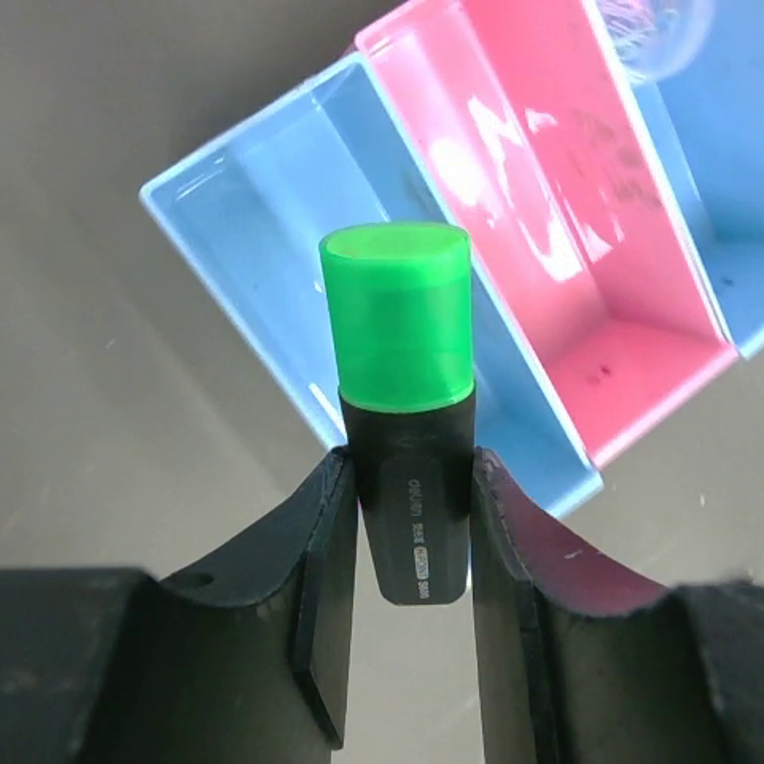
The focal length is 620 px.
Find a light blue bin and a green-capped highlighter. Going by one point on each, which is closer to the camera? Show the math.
Light blue bin: at (736, 128), depth: about 26.7 cm
Green-capped highlighter: at (398, 277), depth: about 10.5 cm
Comparison: 10.5 < 26.7
Answer: green-capped highlighter
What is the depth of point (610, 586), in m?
0.071
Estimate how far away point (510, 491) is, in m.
0.113
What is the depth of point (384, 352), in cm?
11.5
